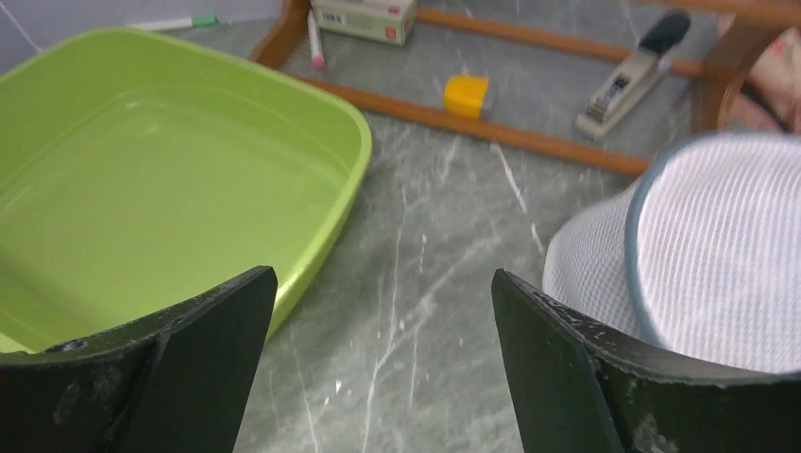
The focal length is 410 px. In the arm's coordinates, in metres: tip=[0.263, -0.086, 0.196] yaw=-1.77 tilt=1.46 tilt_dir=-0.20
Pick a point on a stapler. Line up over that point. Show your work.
Stapler: pixel (640, 71)
Where the gripper would land: (390, 385)
Error right in the image ≈ 0.237 m
Error up in the image ≈ 0.274 m
Image right, in the arm's axes = (cos(yaw), sin(yaw)) = (cos(-1.77), sin(-1.77)) = (-0.198, -0.980)
Image up, in the arm's axes = (-sin(yaw), cos(yaw)) = (0.980, -0.198)
Move = error right * image right + error up * image up = 0.237 * (-0.198, -0.980) + 0.274 * (0.980, -0.198) = (0.222, -0.287) m
Goal = tip + move = (0.263, -0.086) + (0.222, -0.287) = (0.485, -0.373) m
Distance to move = sqrt(0.222^2 + (-0.287)^2) = 0.363 m
Already lined up (within 0.02 m)? 0.363 >= 0.02, so no
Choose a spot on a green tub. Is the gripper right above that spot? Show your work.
Green tub: pixel (184, 160)
Where the gripper would land: (390, 385)
Error right in the image ≈ -0.216 m
Error up in the image ≈ 0.217 m
Image right, in the arm's axes = (cos(yaw), sin(yaw)) = (cos(-1.77), sin(-1.77)) = (-0.198, -0.980)
Image up, in the arm's axes = (-sin(yaw), cos(yaw)) = (0.980, -0.198)
Move = error right * image right + error up * image up = -0.216 * (-0.198, -0.980) + 0.217 * (0.980, -0.198) = (0.255, 0.169) m
Goal = tip + move = (0.263, -0.086) + (0.255, 0.169) = (0.518, 0.083) m
Distance to move = sqrt(0.255^2 + 0.169^2) = 0.306 m
Lined up (within 0.02 m)? 0.306 >= 0.02, so no
